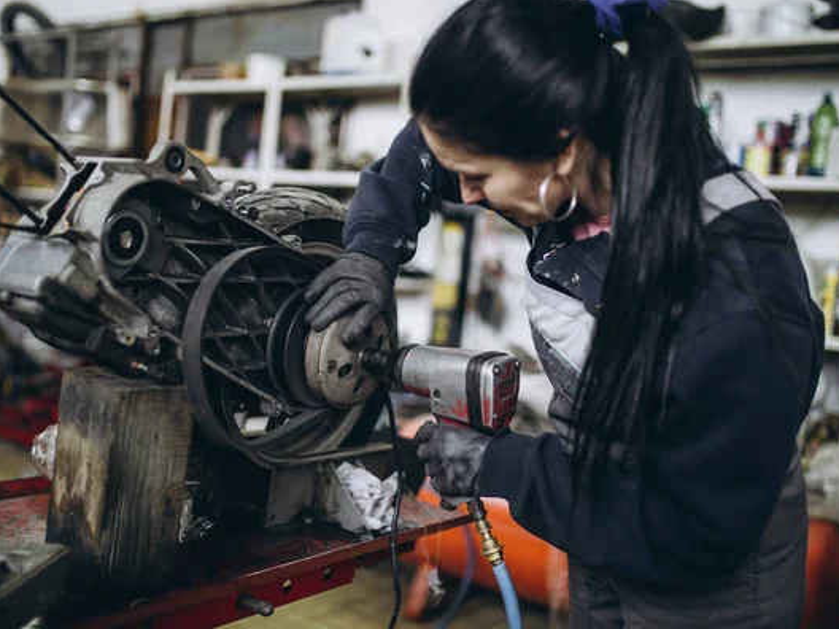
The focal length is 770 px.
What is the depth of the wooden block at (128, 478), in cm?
96.8
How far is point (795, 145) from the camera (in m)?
2.87
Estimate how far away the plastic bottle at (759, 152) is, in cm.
285.9
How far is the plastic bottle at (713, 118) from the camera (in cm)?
301.8
